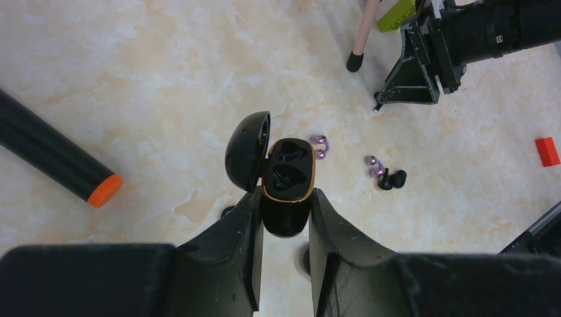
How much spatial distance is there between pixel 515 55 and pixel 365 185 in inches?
17.45

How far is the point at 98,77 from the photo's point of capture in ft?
0.944

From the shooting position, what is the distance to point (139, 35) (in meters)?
0.310

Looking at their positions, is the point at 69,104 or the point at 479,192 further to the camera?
the point at 479,192

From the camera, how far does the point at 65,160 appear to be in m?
0.240

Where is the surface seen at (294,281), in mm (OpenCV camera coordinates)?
(11, 135, 314)

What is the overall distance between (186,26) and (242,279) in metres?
0.333

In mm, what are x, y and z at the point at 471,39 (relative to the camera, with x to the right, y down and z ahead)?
(184, -118, 279)

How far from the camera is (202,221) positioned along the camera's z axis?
294mm

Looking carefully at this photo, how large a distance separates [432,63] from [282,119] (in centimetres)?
17.8

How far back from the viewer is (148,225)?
0.909ft

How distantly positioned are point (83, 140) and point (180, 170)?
0.093 m

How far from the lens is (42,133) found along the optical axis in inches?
9.42

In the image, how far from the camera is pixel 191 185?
29.7 centimetres

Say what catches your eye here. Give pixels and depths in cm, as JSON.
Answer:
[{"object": "open black charging case", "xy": [288, 173], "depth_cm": 12.8}, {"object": "red block", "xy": [547, 150], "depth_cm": 49.6}]

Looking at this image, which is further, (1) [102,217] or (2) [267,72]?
(2) [267,72]

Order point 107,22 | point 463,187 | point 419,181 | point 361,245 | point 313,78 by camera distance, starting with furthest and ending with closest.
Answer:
point 463,187 → point 419,181 → point 313,78 → point 107,22 → point 361,245

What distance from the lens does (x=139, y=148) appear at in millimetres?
288
